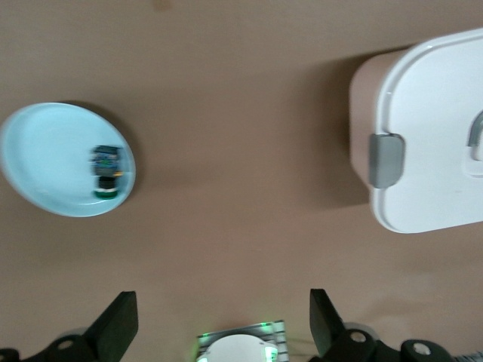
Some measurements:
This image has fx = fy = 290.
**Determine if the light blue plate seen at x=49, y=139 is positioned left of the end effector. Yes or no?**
Yes

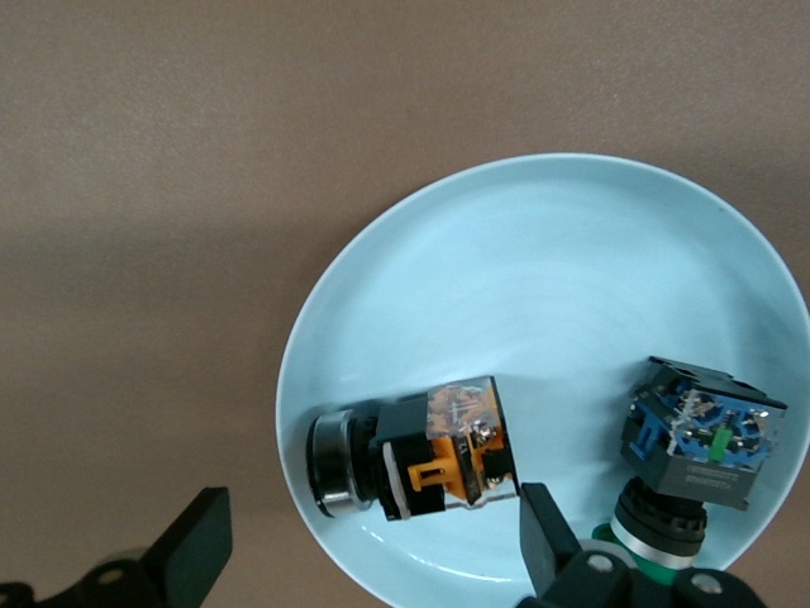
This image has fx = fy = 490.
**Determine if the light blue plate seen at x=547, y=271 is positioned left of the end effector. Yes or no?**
No

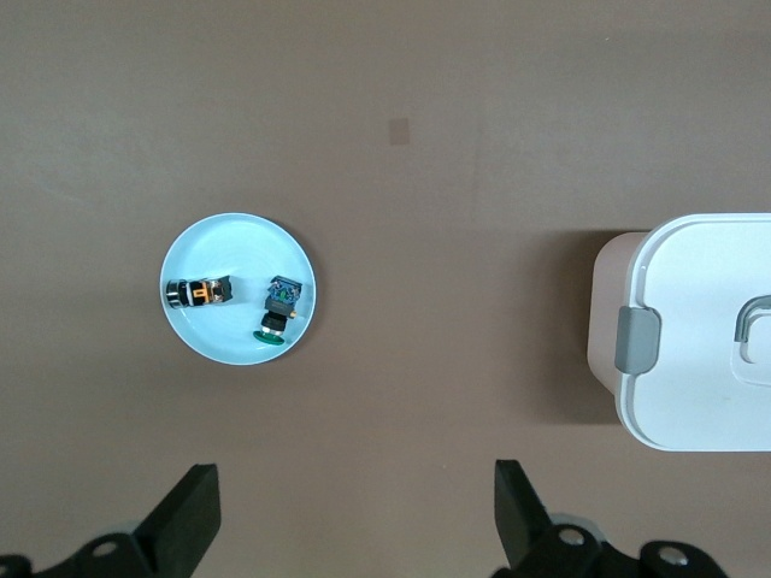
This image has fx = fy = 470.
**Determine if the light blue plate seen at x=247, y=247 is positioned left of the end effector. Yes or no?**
Yes

